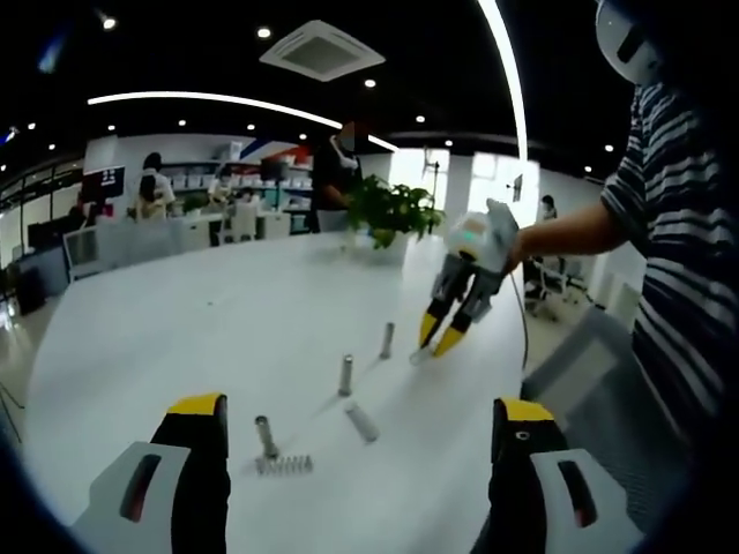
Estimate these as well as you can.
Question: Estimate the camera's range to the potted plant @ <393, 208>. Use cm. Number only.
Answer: 83

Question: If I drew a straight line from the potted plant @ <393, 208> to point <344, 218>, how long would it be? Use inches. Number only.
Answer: 29

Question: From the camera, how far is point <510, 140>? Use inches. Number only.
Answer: 127

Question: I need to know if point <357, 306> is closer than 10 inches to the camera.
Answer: No

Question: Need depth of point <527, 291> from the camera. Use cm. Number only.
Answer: 281

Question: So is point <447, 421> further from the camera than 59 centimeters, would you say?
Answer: No

